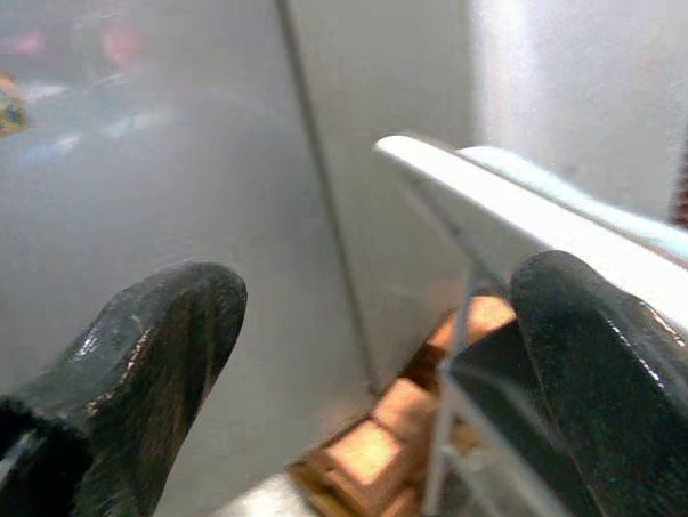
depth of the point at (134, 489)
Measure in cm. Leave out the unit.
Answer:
6.1
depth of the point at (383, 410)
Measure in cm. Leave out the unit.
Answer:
82.7
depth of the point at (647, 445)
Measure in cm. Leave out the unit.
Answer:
6.4
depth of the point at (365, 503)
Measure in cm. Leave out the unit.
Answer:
76.2
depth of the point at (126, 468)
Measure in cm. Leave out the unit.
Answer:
6.0
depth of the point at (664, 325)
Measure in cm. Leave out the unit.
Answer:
6.6
